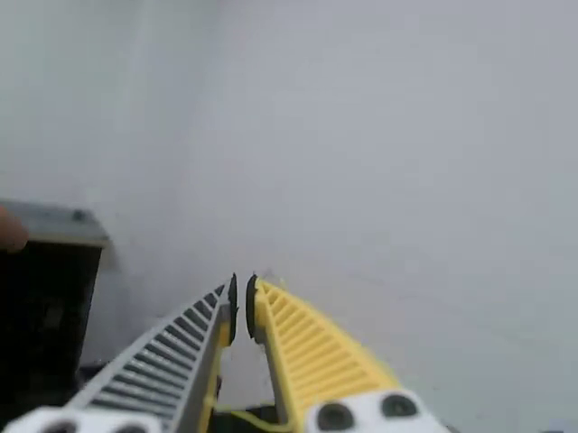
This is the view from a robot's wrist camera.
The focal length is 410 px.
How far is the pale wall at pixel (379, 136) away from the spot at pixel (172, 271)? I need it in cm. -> 56.3 cm
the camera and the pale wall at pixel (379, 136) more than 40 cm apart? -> yep
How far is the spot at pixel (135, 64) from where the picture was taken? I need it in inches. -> 39.4 in
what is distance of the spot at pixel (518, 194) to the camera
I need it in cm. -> 44.2 cm
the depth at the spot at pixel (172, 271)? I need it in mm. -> 920 mm
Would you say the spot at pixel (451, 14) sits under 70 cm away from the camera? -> yep
